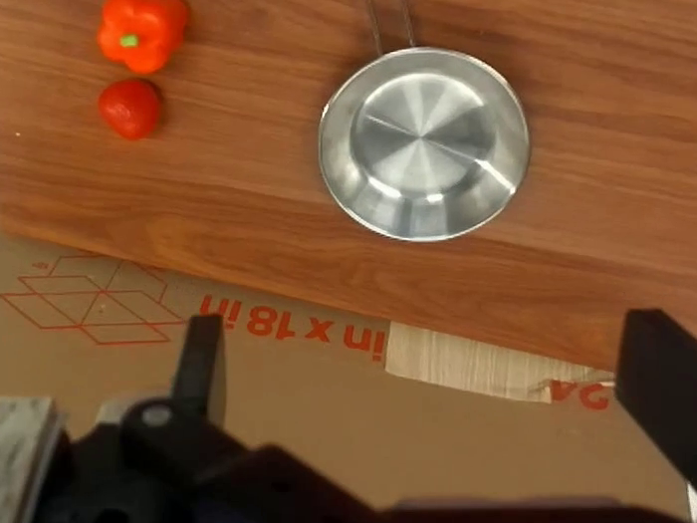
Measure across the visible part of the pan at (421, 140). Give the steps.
True size ≈ 11.7 cm
Opposite edges: (320, 168), (460, 52)
Size in the image = √((460 - 320)² + (168 - 52)²) = 182 px
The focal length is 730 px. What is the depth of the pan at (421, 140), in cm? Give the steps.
Depth = focal length × true size / size in the image = 730 × 11.7 / 182 = 46.9 cm
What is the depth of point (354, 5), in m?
0.460
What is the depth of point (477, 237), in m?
0.527
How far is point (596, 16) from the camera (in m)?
0.435
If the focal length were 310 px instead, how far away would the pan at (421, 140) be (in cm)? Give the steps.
Depth = focal length × true size / size in the image = 310 × 11.7 / 182 = 19.9 cm
